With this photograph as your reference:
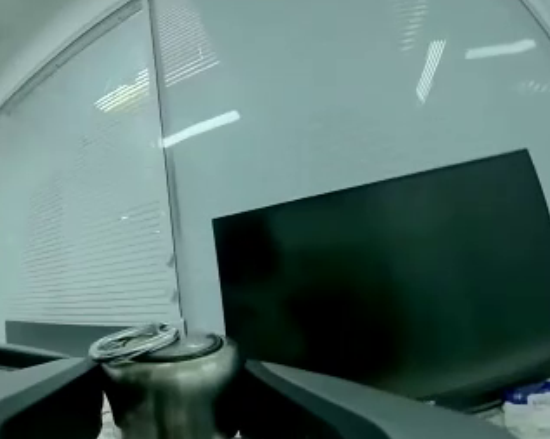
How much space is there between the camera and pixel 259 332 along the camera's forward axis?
1.368 feet

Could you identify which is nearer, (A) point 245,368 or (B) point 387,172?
(A) point 245,368

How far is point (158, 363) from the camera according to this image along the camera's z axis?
0.212 feet

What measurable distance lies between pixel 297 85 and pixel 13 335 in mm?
1351

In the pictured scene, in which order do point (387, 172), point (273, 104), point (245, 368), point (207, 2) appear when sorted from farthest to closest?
point (207, 2) → point (273, 104) → point (387, 172) → point (245, 368)

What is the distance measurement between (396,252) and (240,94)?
547 millimetres

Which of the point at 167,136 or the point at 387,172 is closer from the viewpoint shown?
the point at 387,172

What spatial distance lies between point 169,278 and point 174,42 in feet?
2.62

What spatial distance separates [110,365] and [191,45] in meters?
0.96

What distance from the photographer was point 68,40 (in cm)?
90.3

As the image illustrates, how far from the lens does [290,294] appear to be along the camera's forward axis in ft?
1.40

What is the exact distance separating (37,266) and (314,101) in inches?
43.52

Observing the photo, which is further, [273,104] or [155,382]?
[273,104]

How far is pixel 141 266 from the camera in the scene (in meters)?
0.64

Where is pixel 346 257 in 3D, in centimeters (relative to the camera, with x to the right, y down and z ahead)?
(11.3, 5.8, 42.9)

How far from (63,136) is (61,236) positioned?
0.45 m

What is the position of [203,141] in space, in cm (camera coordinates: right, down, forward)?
(-18.4, -21.6, 68.4)

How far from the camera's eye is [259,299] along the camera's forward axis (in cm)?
42.9

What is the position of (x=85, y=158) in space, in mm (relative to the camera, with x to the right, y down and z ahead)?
(-658, -236, 757)

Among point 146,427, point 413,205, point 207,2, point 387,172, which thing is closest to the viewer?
point 146,427

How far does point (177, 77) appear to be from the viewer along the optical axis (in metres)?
0.74

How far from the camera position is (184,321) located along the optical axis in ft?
1.95

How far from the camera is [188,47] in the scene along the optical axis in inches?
29.91
